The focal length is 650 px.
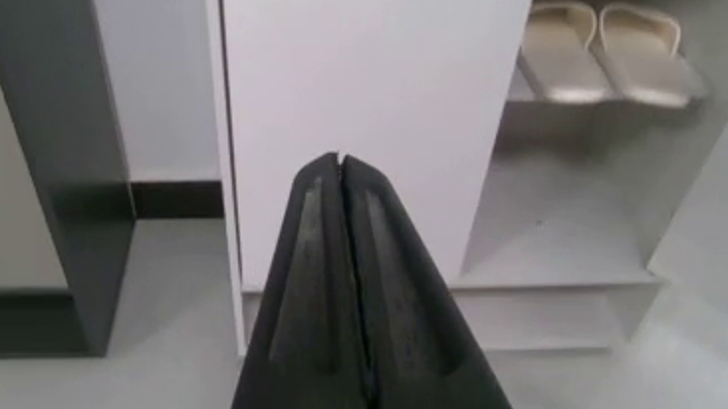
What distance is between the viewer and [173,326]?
0.85 meters

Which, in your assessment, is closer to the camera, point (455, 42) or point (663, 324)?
point (455, 42)

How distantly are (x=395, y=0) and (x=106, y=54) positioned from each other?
467mm

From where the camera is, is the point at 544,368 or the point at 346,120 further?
the point at 544,368

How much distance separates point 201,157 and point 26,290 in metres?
0.33

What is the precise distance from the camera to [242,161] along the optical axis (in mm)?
619

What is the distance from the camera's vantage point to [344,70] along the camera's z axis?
0.56 meters

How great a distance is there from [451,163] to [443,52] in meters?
0.12

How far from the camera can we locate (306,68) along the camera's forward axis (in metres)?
0.56

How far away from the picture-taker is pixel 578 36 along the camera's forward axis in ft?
2.39

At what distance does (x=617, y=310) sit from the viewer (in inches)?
33.95

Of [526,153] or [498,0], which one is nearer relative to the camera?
[498,0]

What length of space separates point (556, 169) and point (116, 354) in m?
0.64

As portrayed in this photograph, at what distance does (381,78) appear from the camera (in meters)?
0.57

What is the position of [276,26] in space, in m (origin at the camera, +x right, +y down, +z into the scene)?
(-0.073, -0.146, 0.526)

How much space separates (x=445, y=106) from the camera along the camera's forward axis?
594 mm

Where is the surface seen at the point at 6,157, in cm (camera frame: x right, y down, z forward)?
(-34.2, -4.5, 58.1)

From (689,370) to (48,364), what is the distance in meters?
0.83

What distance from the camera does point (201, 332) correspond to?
2.771ft

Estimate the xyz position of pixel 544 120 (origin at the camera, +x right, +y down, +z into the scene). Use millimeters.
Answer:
(249, -118, 939)

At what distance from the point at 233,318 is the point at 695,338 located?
621mm
